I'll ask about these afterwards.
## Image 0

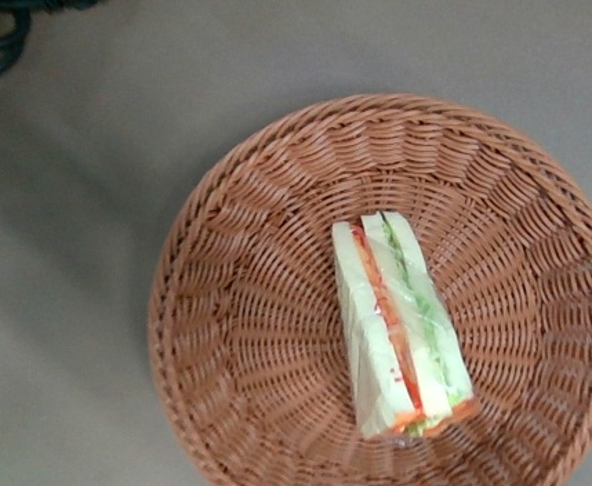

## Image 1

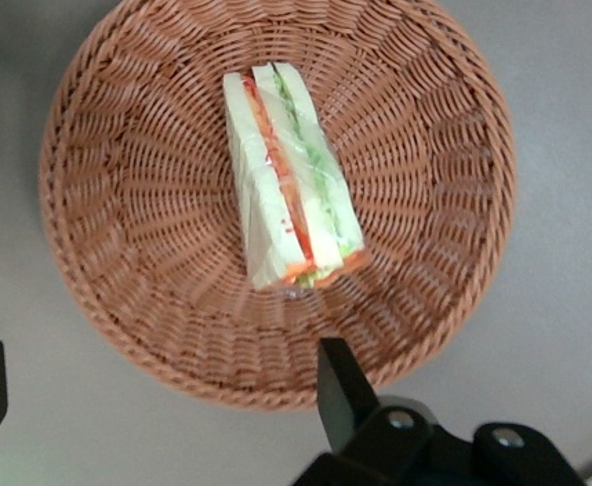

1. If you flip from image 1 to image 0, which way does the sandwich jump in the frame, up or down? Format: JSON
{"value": "down"}
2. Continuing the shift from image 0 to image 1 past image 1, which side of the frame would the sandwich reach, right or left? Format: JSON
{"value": "left"}
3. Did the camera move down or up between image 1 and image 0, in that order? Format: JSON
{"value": "up"}
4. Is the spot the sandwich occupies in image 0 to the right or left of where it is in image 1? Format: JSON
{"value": "right"}
